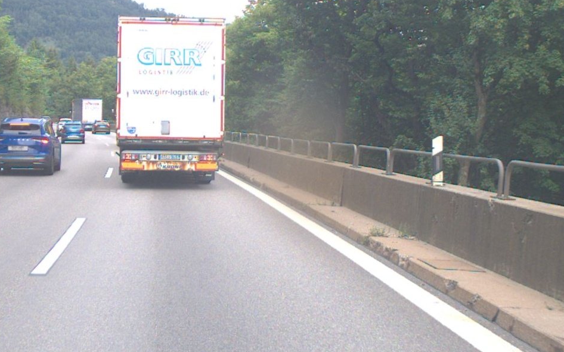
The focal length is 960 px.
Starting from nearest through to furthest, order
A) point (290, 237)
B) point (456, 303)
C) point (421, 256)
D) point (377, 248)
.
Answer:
point (456, 303) → point (421, 256) → point (377, 248) → point (290, 237)

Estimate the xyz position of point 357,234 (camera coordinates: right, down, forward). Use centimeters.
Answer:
(105, 78, 1377)

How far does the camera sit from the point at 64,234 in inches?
529

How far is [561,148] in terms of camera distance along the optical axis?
2615 cm

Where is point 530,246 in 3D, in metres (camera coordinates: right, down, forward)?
(2.34, 0.64, 9.44)

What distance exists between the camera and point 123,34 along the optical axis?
21711 millimetres

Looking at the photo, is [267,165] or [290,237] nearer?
[290,237]

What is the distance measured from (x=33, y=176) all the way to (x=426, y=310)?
2098 cm

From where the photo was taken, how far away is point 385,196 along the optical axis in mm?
15150

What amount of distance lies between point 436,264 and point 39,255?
177 inches

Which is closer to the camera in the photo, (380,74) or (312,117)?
(380,74)

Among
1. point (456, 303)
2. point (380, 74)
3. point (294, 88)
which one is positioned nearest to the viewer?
point (456, 303)

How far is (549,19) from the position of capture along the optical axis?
24.8m

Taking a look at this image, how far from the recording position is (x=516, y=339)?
7.45 m

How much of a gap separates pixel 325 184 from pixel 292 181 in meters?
4.19

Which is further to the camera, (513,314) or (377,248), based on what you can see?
(377,248)

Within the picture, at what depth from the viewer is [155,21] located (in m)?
21.7

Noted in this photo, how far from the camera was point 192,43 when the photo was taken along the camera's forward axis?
2192 centimetres

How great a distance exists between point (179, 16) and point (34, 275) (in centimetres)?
1307

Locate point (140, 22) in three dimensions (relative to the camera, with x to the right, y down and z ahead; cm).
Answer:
(-326, -338, 2189)

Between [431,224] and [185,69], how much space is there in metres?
10.6

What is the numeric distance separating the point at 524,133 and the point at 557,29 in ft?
9.16

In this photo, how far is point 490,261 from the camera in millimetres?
10440
